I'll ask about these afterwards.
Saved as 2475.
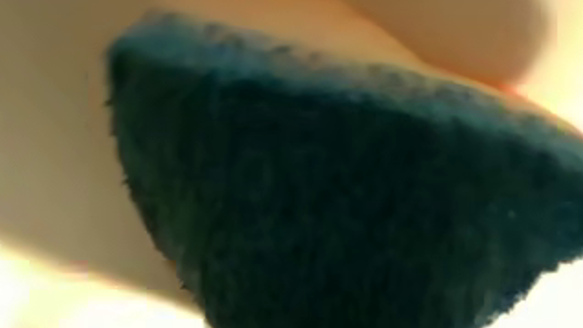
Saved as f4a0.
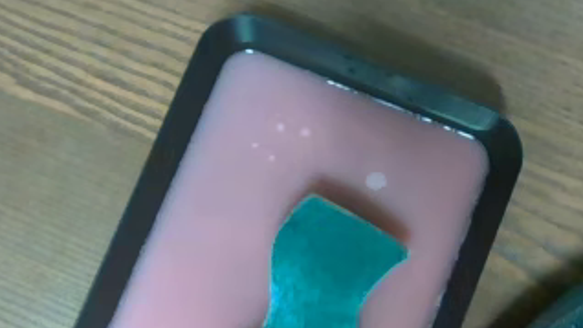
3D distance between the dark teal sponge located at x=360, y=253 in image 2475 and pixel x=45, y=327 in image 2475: 2.6 inches
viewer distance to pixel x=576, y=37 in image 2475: 3.1 inches
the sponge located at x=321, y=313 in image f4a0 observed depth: 12.4 inches
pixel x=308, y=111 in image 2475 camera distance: 2.4 inches
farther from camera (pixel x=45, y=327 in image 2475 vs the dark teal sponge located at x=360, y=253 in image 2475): Pixel x=45, y=327 in image 2475
